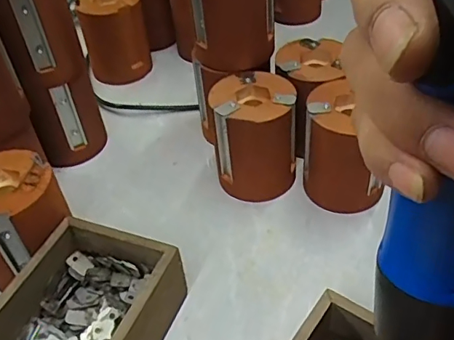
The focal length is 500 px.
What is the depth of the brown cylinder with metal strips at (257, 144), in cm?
48.2
